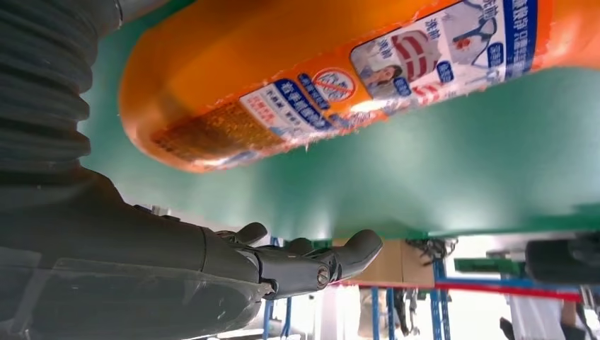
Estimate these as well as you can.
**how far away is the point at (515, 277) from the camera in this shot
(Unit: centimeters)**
About 191.0 cm from the camera.

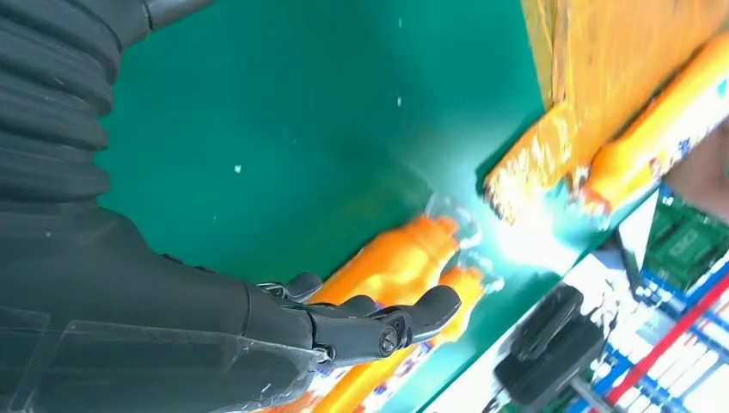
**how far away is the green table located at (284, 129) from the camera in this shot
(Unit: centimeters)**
About 25.7 cm from the camera.

